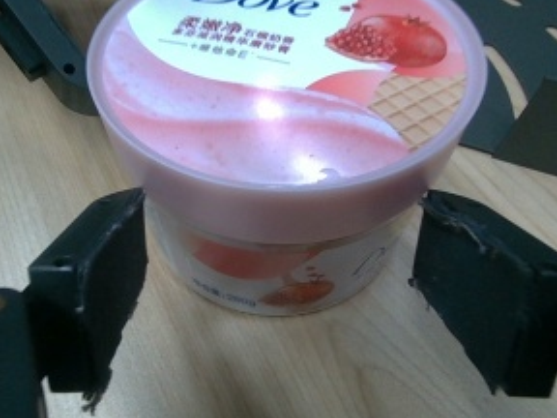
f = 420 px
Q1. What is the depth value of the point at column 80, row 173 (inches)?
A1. approximately 6.5 in

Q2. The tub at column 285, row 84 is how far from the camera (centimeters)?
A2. approximately 9.5 cm

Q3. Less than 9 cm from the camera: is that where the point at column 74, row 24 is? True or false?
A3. false

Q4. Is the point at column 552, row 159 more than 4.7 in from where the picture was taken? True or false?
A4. true

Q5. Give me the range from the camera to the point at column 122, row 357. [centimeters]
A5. approximately 12.6 cm

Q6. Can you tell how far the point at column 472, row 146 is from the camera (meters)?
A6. approximately 0.179 m

